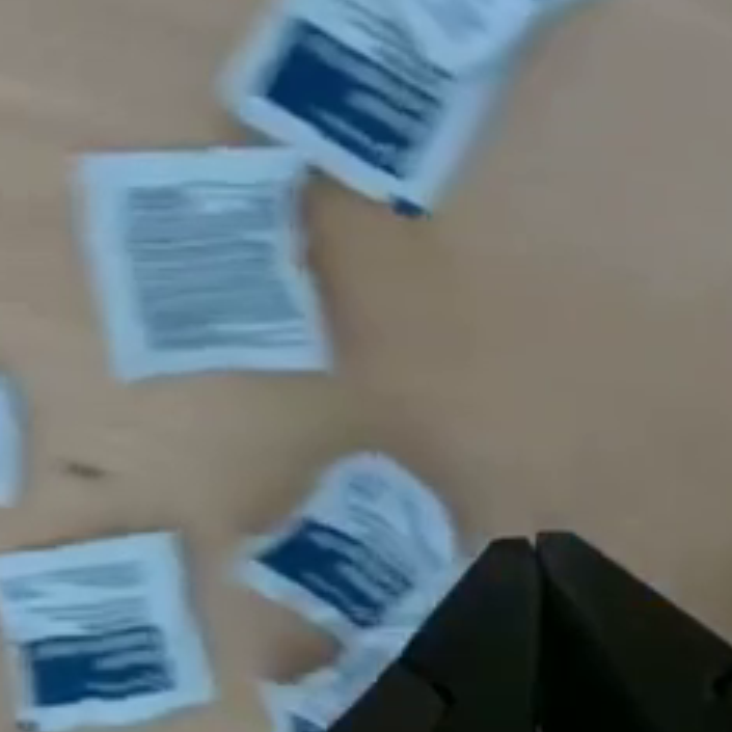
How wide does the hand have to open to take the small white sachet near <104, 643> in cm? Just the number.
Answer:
4.7
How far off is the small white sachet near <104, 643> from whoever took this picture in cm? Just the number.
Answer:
24.5
